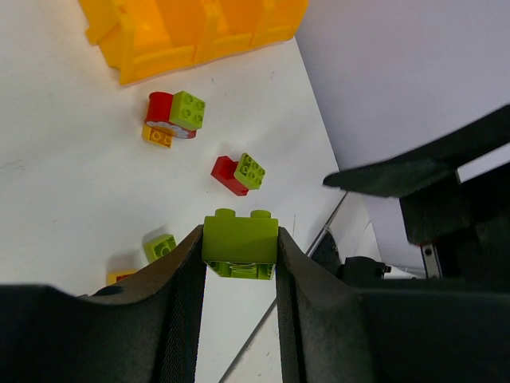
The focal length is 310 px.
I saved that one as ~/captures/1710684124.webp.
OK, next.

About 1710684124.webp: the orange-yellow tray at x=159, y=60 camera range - 13.9 inches
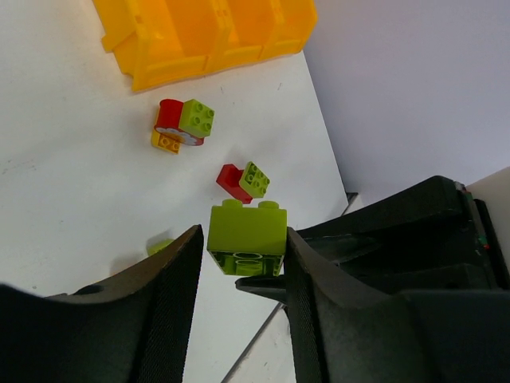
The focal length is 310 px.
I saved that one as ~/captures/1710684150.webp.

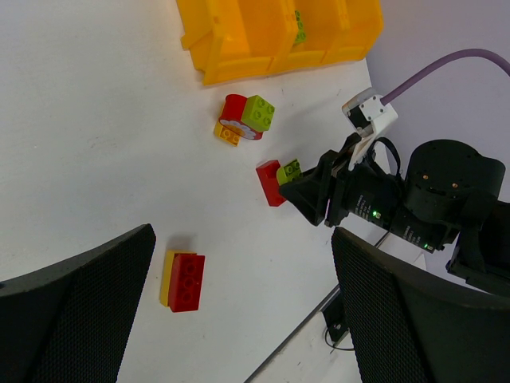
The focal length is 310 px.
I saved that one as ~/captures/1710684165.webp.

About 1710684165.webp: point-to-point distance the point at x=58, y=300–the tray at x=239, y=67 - 14.6 inches
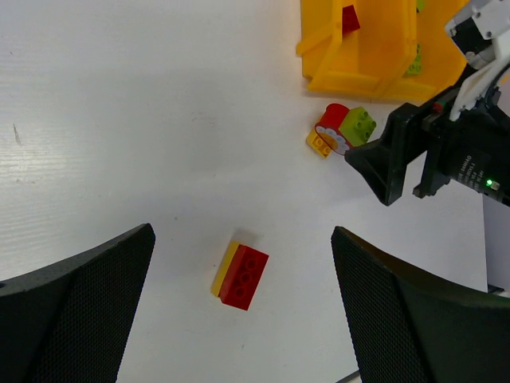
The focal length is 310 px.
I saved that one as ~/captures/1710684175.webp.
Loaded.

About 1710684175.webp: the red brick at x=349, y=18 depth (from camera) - 15.9 inches
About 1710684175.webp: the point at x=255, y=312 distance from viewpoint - 15.2 inches
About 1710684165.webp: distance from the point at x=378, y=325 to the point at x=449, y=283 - 0.9 inches
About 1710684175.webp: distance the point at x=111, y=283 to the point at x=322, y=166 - 14.0 inches
